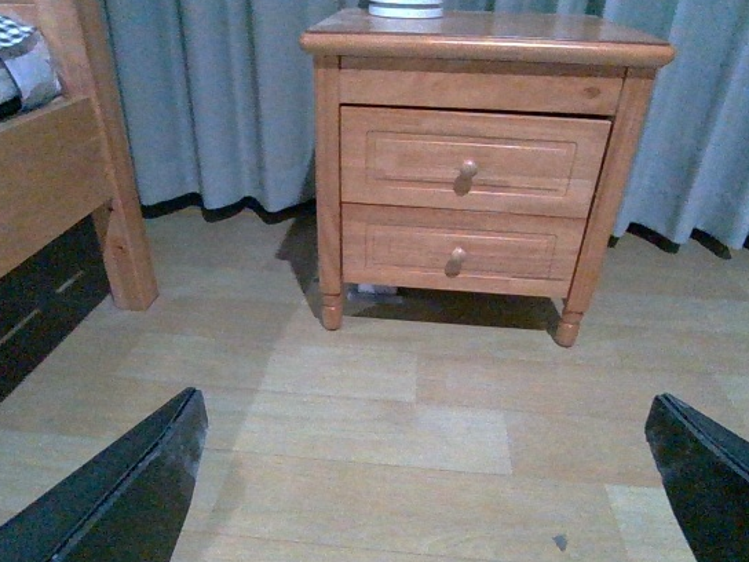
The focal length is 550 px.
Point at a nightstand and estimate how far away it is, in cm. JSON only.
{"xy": [477, 131], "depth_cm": 76.0}
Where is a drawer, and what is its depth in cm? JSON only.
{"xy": [471, 161], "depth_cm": 78.0}
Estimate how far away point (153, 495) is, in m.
0.081
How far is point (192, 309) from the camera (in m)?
1.018
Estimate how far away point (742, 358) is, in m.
0.930
